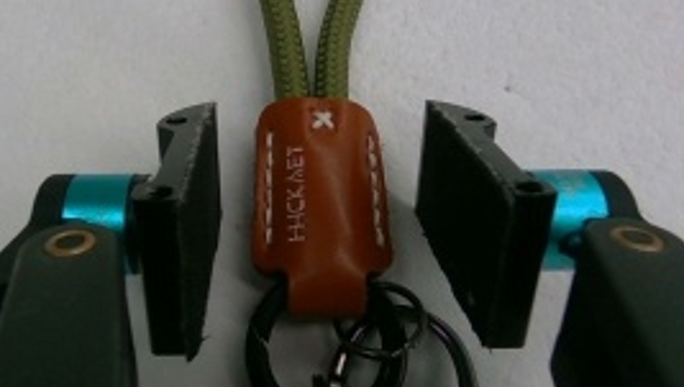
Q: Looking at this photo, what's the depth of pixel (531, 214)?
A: Maybe 2.9 inches.
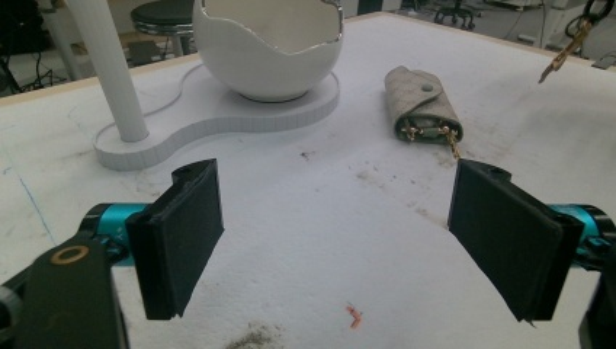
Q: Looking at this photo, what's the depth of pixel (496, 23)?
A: Maybe 97.9 inches.
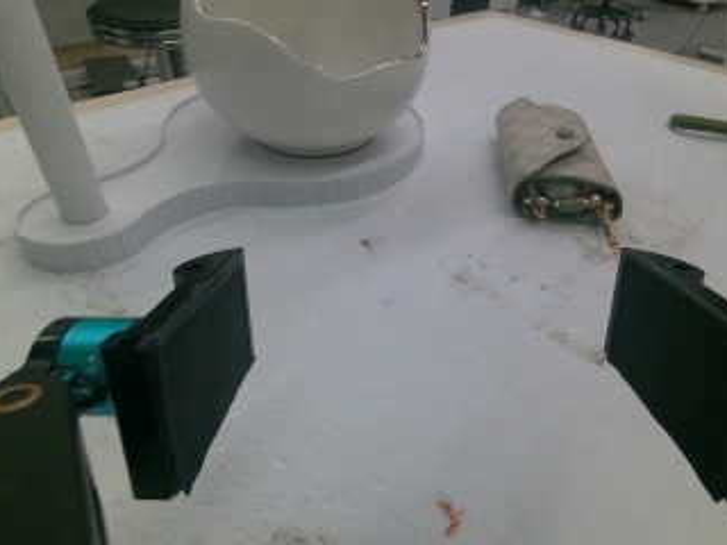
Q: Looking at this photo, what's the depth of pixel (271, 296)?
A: Maybe 8.5 inches.
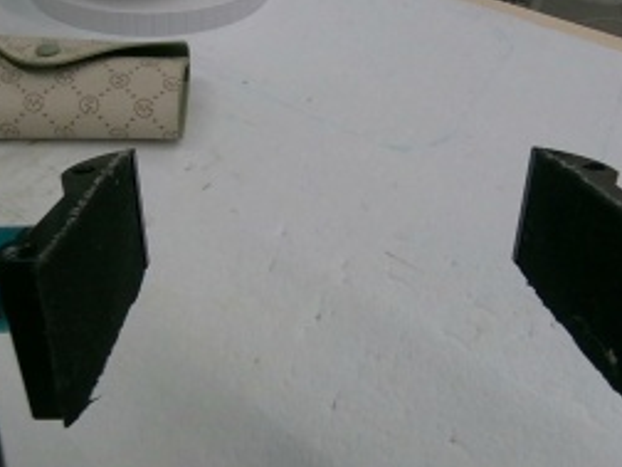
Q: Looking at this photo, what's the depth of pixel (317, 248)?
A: Maybe 8.4 inches.
